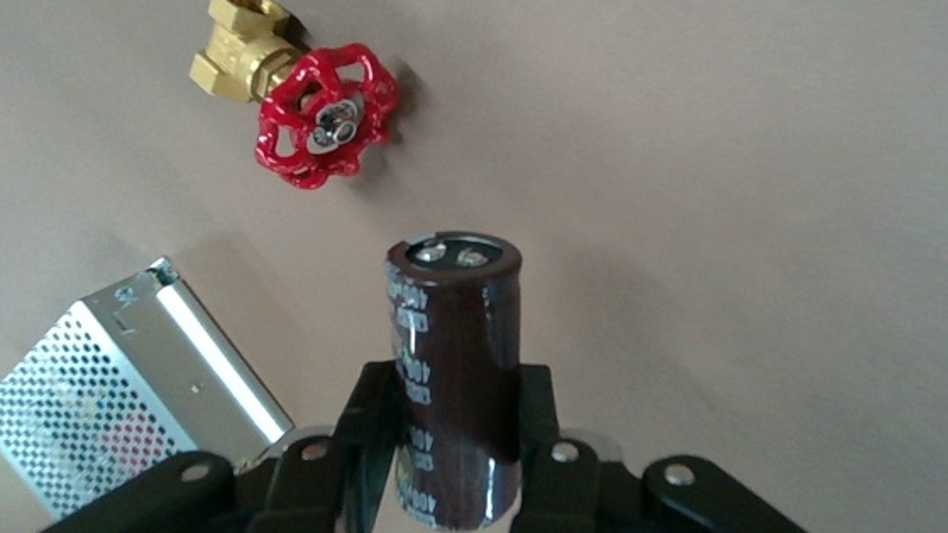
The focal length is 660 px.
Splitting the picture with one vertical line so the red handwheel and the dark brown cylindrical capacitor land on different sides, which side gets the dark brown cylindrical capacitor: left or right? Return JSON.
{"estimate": "right"}
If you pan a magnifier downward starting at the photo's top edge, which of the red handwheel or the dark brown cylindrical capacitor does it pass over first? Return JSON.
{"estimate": "the red handwheel"}
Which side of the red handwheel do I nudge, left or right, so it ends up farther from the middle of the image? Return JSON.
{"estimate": "right"}
